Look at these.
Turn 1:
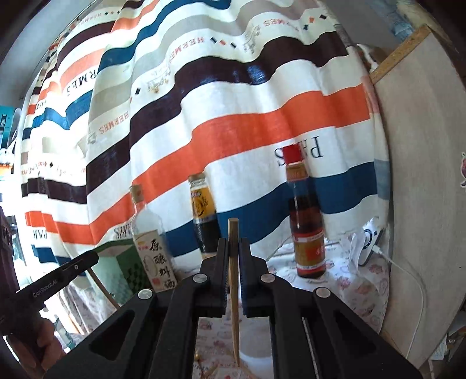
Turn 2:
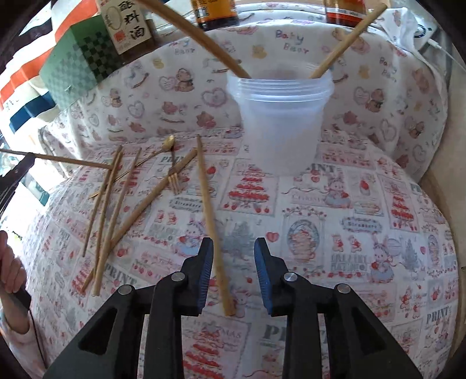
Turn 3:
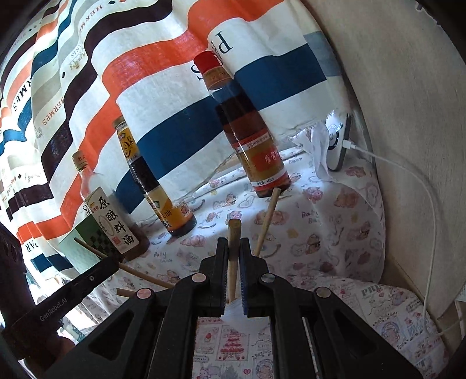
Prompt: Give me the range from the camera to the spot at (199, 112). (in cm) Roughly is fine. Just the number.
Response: 25

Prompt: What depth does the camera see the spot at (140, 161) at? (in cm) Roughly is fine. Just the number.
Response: 27

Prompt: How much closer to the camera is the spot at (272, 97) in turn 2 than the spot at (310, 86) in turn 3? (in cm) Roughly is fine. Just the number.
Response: 10

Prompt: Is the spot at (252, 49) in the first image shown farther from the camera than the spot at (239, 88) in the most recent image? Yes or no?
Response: yes

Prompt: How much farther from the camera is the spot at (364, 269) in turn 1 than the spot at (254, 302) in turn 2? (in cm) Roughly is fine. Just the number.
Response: 14

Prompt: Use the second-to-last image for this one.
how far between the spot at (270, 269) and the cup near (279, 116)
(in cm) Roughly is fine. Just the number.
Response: 11

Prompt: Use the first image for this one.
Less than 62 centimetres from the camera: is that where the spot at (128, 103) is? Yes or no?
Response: yes

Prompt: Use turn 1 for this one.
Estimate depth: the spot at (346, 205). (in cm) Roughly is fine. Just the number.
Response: 26

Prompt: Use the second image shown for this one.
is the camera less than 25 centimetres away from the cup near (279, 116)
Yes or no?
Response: yes

